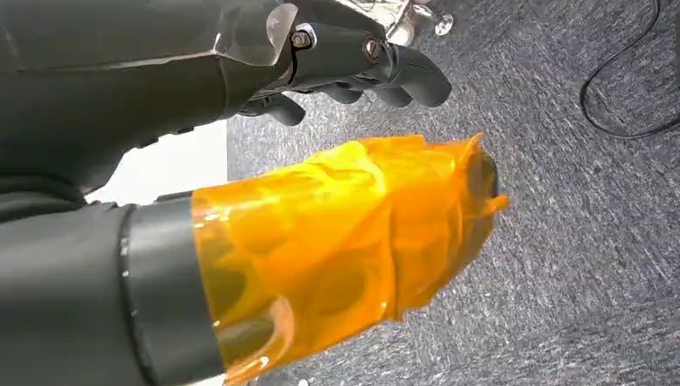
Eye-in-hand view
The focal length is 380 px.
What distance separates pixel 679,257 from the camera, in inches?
15.0
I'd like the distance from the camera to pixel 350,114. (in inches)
35.6
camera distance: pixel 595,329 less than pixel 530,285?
Yes.
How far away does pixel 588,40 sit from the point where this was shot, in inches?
19.2
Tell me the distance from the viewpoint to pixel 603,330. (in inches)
16.8
